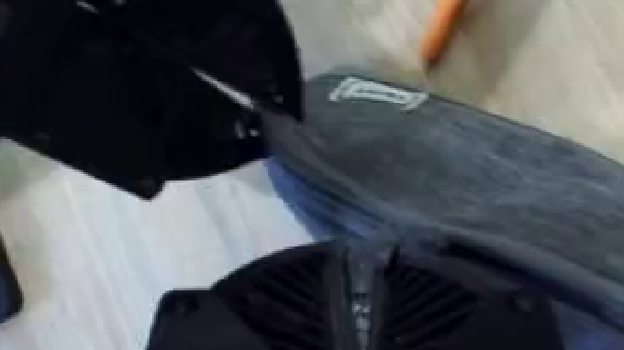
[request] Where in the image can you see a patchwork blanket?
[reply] no patchwork blanket visible
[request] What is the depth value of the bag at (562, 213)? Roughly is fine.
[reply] roughly 22 centimeters
